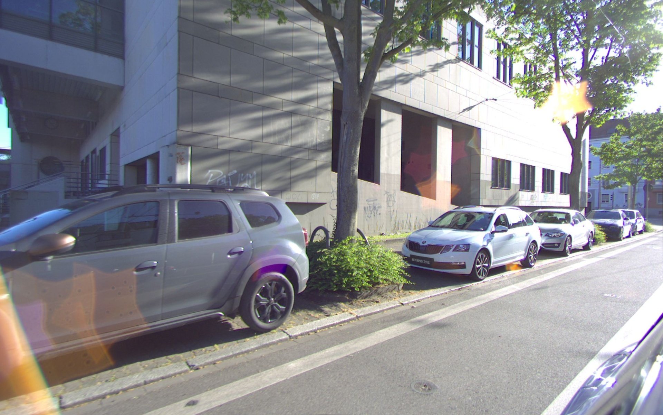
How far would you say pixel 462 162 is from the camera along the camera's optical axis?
1914 centimetres

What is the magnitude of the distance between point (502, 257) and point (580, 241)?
19.6ft

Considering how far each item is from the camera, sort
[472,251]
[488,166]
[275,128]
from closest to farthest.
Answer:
[472,251], [275,128], [488,166]

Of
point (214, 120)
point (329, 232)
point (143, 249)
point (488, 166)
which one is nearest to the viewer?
point (143, 249)

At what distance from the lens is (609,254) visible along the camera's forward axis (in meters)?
10.8

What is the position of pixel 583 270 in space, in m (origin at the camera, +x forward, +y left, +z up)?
(8.16, -6.10, -1.52)

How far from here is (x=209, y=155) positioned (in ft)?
28.5

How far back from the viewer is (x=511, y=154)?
20.2 metres

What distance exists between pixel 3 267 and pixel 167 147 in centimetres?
600

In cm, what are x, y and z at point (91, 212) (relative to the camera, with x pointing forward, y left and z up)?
(293, 201, -8)

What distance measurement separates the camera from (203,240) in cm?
350

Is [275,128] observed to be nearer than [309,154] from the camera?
Yes

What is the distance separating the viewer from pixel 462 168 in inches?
753

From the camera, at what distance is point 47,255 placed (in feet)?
8.50

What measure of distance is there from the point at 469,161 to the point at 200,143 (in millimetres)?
15050

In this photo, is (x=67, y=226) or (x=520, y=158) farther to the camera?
(x=520, y=158)

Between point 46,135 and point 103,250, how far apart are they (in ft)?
111

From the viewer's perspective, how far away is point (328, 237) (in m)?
6.18

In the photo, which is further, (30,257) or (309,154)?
(309,154)

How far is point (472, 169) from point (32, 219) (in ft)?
61.9

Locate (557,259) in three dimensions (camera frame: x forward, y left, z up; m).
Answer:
(9.83, -6.59, -1.53)

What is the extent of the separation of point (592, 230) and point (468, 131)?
8310 mm

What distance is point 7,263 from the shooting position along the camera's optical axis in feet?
8.15
